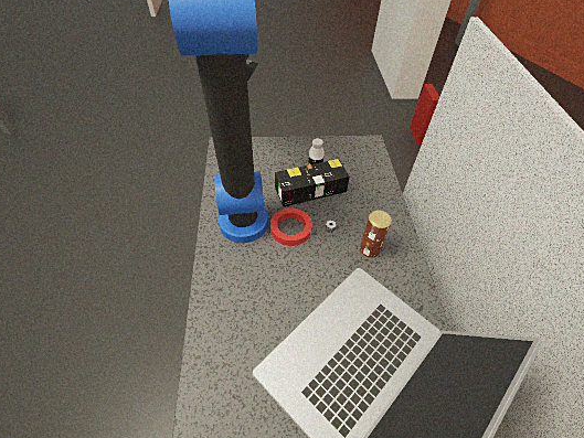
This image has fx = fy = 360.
The distance between the lens and the box at (x=311, y=182) is 98.3 centimetres.
The range from the camera to pixel (x=510, y=354) is 59.5 centimetres.
The camera sees pixel (x=327, y=253) at a depth of 91.5 centimetres.
Seen from the camera, the laptop at (x=393, y=386) lies at a depth of 70.3 centimetres.
Given pixel (x=460, y=193) and the can at (x=374, y=233), the farther one from the lens is pixel (x=460, y=193).
Pixel (x=105, y=245) is farther from the camera than pixel (x=395, y=392) by 109.2 centimetres.
As for pixel (x=439, y=340) and pixel (x=198, y=109), the farther away is pixel (x=198, y=109).
